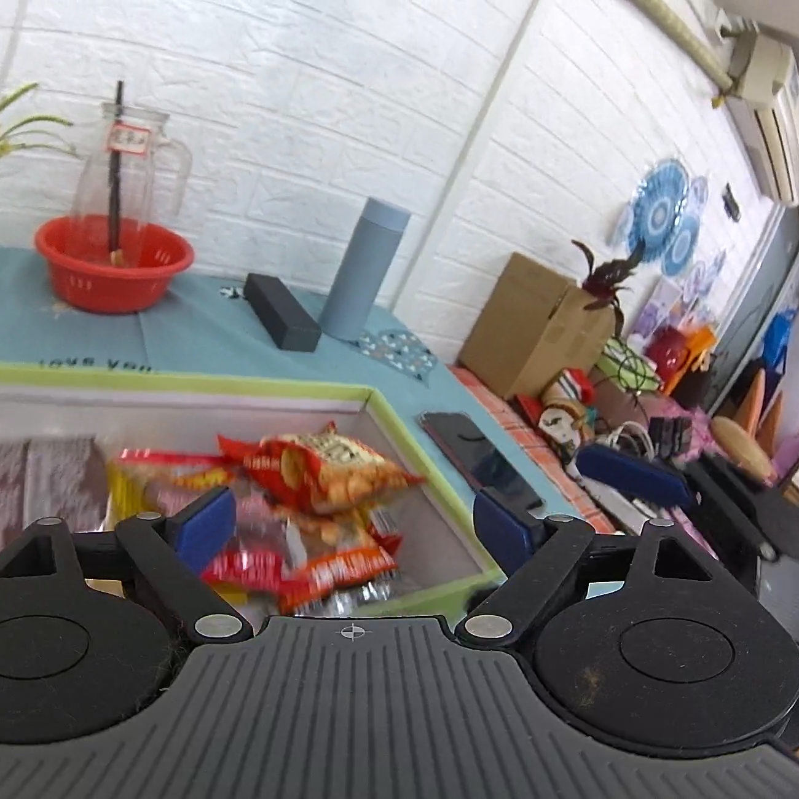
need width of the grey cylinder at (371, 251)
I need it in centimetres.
5.5 cm
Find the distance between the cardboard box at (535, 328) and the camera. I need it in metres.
0.790 m
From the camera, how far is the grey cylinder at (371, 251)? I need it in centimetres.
54.2 cm
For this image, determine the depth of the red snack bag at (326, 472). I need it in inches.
8.9 in
